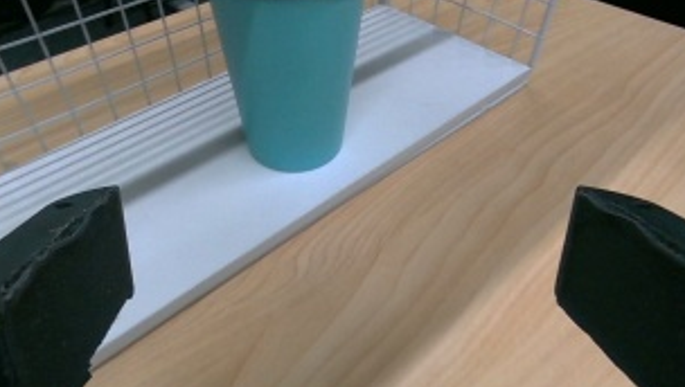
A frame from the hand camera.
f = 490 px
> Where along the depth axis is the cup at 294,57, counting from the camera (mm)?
233 millimetres
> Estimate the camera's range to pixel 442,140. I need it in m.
0.342 metres
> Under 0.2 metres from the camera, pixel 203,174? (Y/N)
N
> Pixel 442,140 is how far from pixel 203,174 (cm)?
16.2 centimetres
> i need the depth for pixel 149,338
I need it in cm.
22.6 centimetres
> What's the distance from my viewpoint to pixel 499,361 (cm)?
22.6 centimetres
